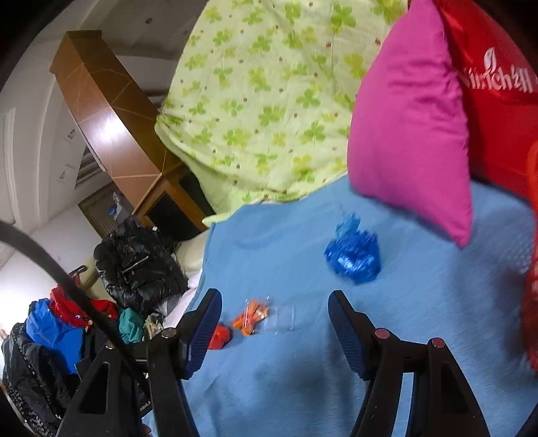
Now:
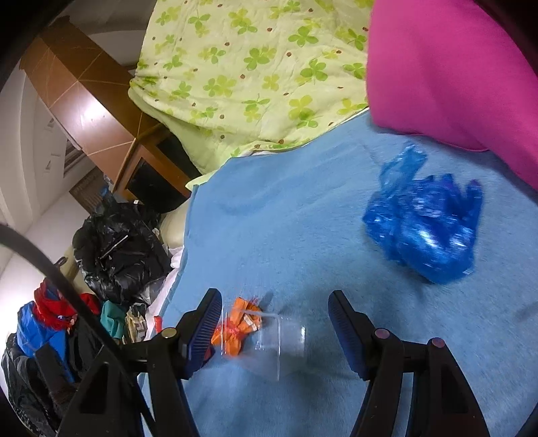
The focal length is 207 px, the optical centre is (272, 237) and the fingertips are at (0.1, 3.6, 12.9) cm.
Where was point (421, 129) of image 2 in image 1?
[376, 195]
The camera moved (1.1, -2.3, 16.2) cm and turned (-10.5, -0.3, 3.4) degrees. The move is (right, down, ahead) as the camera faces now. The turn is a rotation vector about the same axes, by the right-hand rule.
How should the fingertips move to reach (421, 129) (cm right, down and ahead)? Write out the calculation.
In image 1: (376, 195)
Lens distortion: too large to triangulate
Depth ≈ 18.7 cm
Right of the camera ≈ 19.3 cm
Down from the camera ≈ -13.9 cm
Offset = (right, down, depth) - fingertips = (19.3, -13.9, 18.7) - (0.1, 3.6, 12.9) = (19.2, -17.5, 5.8) cm
Is that point where the fingertips would close? no
